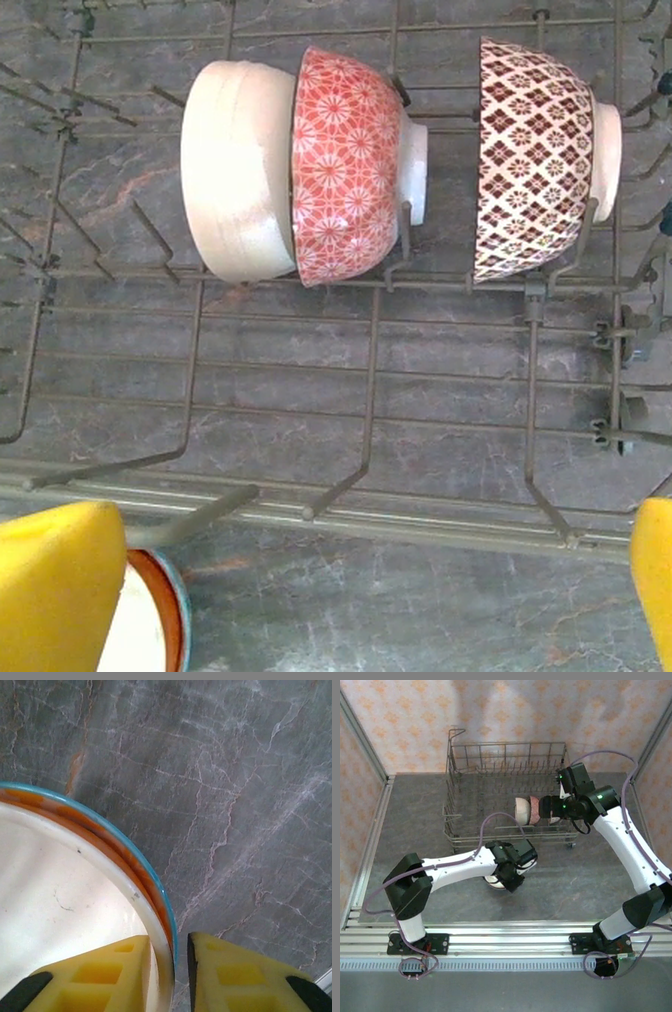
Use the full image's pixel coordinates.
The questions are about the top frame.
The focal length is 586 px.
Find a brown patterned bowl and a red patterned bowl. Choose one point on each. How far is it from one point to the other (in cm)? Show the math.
Brown patterned bowl: pixel (533, 157), depth ≈ 22.8 cm
Red patterned bowl: pixel (346, 164), depth ≈ 24.1 cm
Difference across the image ≈ 7.4 cm
Depth difference = 24.1 - 22.8 = 1.3 cm
Distance = √(difference across the image² + depth difference²) = √(7.4² + 1.3²) = 7.5 cm
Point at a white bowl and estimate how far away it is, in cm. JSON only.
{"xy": [233, 172], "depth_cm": 25.4}
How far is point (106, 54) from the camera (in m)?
0.431
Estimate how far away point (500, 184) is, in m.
0.228
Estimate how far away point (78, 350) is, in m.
0.396
